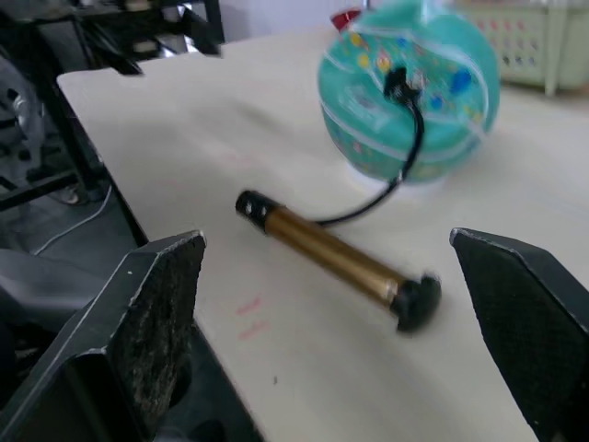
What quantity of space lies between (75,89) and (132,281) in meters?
0.788

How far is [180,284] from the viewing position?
0.082 meters

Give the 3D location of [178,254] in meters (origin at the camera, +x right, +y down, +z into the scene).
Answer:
(-0.026, 0.008, 0.081)

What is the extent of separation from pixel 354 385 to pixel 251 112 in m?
0.431

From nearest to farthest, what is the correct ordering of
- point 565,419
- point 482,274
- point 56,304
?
point 565,419
point 482,274
point 56,304

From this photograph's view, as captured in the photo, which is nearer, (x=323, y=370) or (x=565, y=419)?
(x=565, y=419)

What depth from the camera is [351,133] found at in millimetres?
334

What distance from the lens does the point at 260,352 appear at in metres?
0.243

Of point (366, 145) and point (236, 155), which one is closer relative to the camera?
point (366, 145)

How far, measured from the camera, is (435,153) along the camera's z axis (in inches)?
12.02

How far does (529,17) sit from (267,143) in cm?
40.6

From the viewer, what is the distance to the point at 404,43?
0.332 m

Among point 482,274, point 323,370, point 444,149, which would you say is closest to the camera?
point 482,274

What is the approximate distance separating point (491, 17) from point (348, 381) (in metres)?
0.560

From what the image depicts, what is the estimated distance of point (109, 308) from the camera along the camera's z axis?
60 mm

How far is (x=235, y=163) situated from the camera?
1.414 feet

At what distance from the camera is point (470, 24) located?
1.006ft

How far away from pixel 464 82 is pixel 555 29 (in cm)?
31.6

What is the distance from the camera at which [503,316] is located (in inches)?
3.07

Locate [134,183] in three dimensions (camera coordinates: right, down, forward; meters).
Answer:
(-0.184, -0.039, 0.412)

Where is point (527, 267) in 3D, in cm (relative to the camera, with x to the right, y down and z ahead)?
(4.6, 1.0, 7.0)

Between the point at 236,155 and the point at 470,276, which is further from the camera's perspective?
the point at 236,155

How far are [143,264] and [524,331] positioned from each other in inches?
3.01
